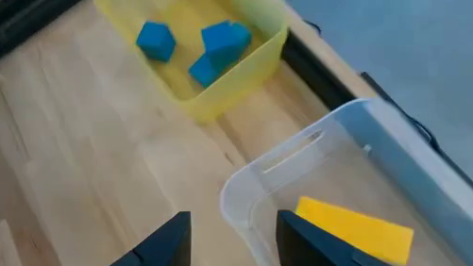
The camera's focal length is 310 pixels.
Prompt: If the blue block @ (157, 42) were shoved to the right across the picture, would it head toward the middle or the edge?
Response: The middle.

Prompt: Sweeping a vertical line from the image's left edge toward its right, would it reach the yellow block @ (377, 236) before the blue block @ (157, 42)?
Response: No.

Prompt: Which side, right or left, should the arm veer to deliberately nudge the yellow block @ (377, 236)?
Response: Right.

